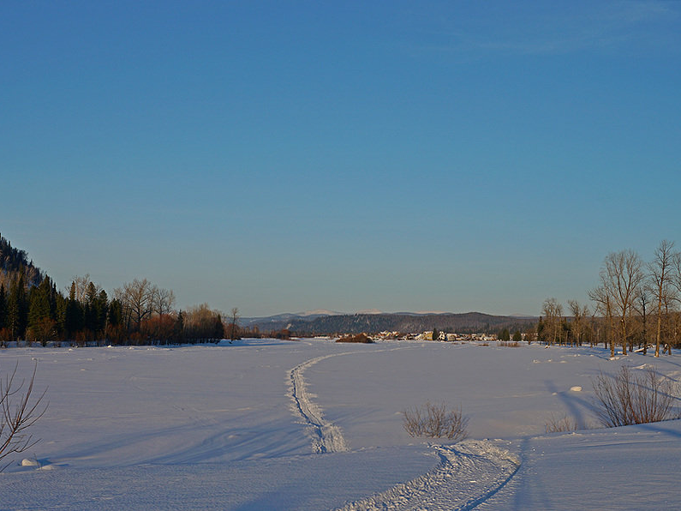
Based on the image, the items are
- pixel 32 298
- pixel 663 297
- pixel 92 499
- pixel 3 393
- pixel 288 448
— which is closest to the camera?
pixel 92 499

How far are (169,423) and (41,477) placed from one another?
6783mm

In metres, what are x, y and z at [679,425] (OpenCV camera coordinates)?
(5.44, 2.73, 9.36)

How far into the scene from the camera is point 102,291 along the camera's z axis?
64.4 m

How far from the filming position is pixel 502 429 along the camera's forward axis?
12.7 m

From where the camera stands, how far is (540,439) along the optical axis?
877 cm

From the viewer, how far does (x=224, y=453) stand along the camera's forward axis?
31.9ft

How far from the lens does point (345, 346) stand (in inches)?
3078

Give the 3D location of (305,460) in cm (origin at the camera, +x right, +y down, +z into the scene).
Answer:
(-44, 253, 705)

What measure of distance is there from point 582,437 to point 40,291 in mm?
57469

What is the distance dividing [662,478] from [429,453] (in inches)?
111

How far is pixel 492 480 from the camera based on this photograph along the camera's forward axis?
5967 millimetres

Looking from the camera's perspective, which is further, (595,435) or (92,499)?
(595,435)

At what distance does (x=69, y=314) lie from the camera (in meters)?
58.8

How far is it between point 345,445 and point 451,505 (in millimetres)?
5928

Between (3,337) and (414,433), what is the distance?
5084cm

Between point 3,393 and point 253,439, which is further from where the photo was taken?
point 3,393

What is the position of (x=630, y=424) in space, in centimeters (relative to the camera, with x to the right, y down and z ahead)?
(536, 314, 1078)

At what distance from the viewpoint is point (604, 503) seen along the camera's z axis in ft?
15.5

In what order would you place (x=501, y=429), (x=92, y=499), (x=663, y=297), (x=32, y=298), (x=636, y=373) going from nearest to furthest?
1. (x=92, y=499)
2. (x=501, y=429)
3. (x=636, y=373)
4. (x=663, y=297)
5. (x=32, y=298)

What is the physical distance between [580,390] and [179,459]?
14765 millimetres

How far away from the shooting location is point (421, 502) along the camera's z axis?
16.8ft

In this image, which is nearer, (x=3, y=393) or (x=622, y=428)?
(x=622, y=428)
